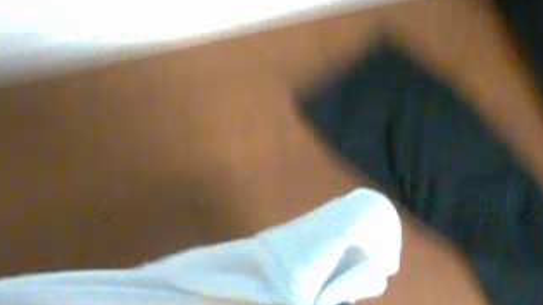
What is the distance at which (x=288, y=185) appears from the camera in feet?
1.65

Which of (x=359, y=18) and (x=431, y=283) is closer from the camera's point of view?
(x=431, y=283)

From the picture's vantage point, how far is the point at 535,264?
0.45 m

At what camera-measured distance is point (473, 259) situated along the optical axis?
46.1 cm

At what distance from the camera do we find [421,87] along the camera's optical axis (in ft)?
1.67

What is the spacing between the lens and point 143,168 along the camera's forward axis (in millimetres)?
521

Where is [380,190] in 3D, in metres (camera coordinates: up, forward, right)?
(-0.033, 0.493, 0.097)

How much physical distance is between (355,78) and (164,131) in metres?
0.19

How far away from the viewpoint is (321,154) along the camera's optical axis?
1.668 ft

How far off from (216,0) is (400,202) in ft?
0.83

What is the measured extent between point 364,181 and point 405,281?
0.301ft

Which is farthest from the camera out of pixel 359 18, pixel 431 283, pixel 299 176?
pixel 359 18

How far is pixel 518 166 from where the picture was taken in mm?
479

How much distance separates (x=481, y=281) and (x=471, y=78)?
0.19m

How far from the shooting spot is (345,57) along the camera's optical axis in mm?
536

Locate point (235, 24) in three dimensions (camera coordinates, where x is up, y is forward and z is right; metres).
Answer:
(0.128, 0.559, -0.035)

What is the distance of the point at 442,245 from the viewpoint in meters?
0.47

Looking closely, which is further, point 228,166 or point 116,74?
point 116,74

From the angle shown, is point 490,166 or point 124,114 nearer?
point 490,166

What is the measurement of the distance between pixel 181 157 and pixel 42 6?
0.582ft

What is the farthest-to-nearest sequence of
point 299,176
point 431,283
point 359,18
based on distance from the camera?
point 359,18 > point 299,176 > point 431,283

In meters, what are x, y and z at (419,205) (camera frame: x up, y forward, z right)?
(-0.046, 0.479, 0.128)

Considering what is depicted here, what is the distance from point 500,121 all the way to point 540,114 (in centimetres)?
4.0
